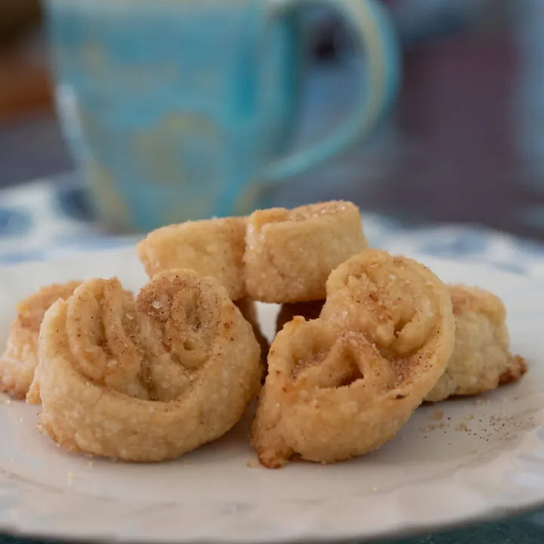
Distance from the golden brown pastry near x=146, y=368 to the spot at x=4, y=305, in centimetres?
~10.1cm
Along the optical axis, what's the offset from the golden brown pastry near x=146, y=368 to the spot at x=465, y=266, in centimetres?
~10.5cm
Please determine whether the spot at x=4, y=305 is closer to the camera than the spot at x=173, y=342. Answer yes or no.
no
